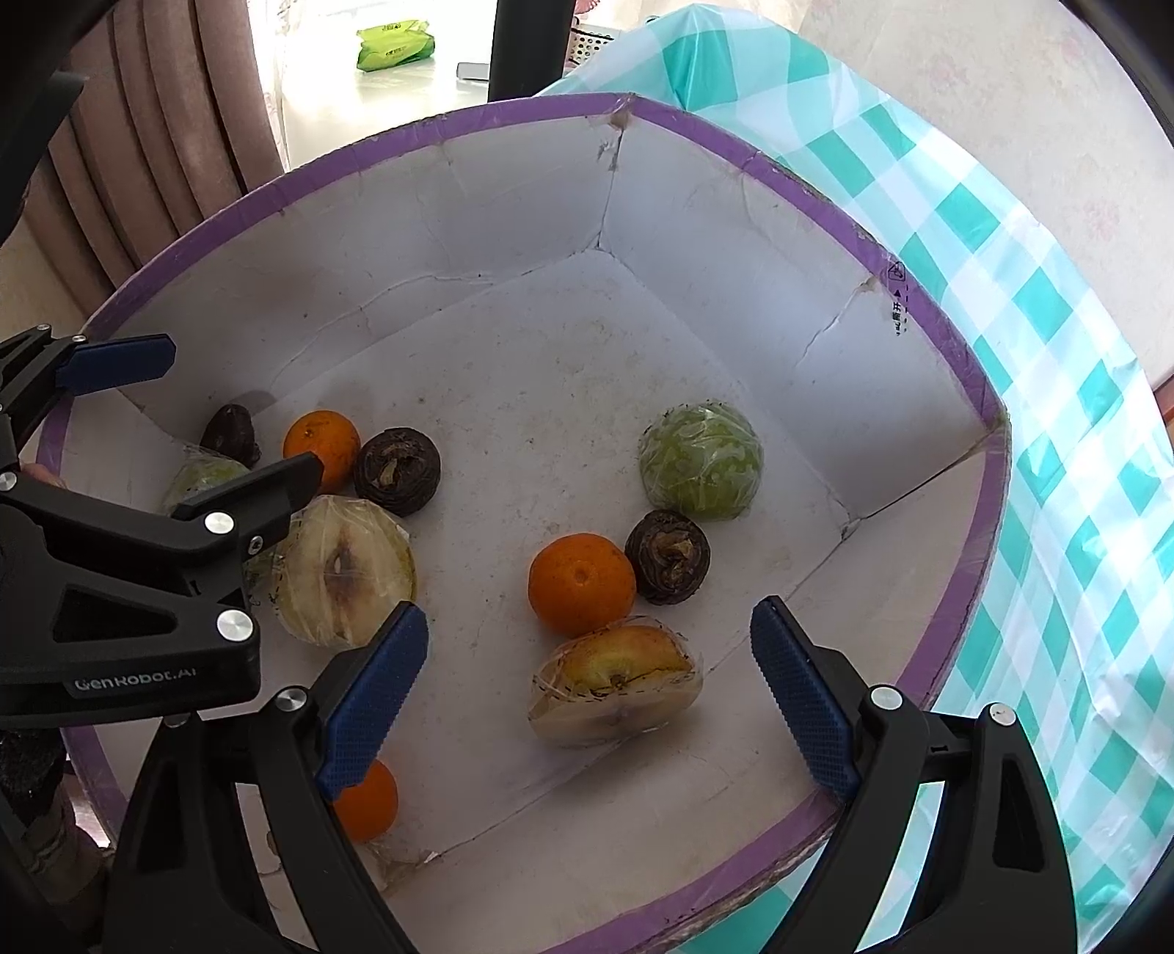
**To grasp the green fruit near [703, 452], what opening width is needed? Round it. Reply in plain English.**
It measures about 6 centimetres.

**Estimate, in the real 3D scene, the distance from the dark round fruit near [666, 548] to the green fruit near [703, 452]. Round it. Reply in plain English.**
Roughly 4 centimetres.

